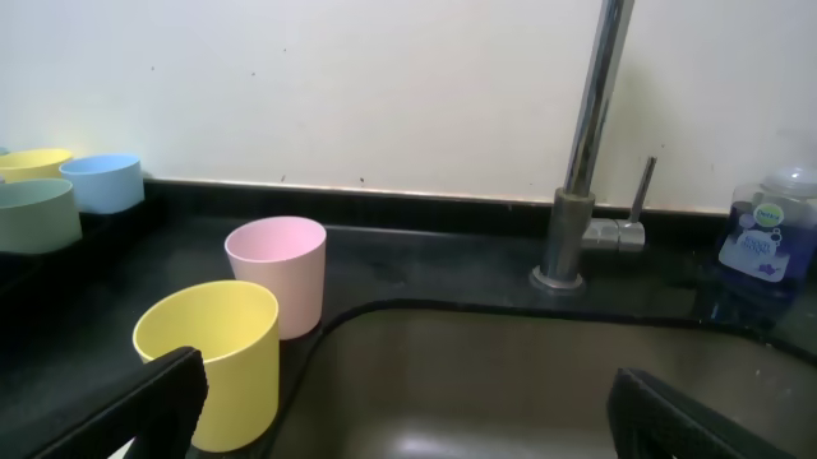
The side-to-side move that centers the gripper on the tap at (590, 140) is 16.1 centimeters to the right.
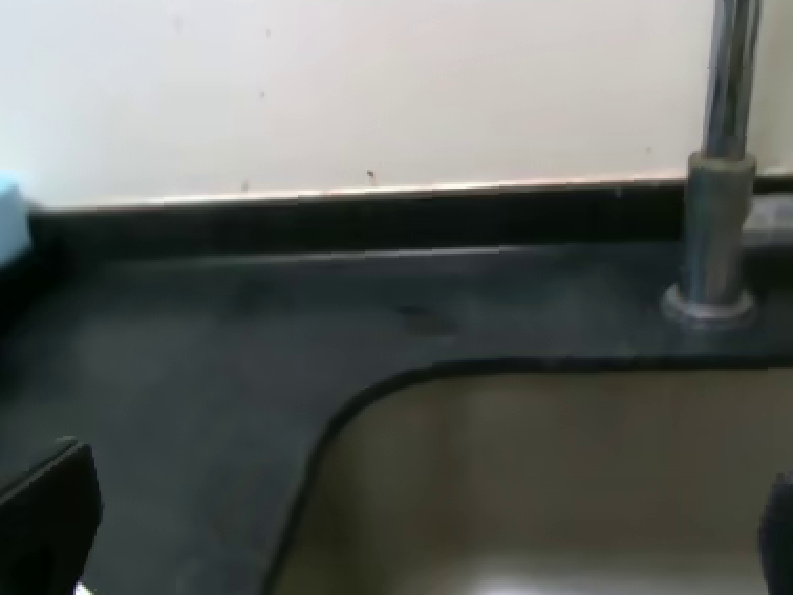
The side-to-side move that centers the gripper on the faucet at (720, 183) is 16.1 centimeters to the right.
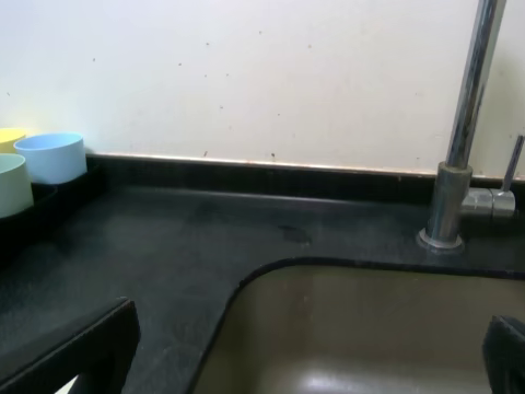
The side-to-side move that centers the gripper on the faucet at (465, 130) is 15.9 centimeters to the right.
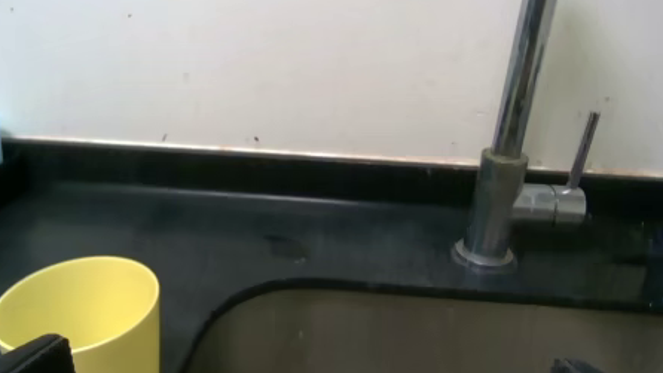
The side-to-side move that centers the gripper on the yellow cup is 13.4 centimeters to the left.
